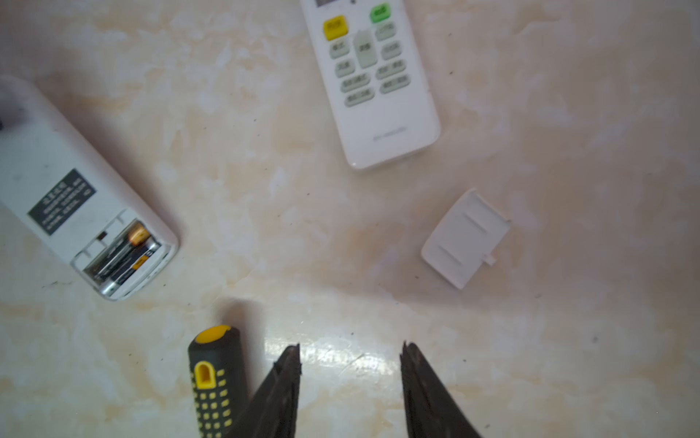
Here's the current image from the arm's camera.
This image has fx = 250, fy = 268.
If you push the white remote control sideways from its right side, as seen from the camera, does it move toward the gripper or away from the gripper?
away from the gripper
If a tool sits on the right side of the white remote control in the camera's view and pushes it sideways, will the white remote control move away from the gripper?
yes
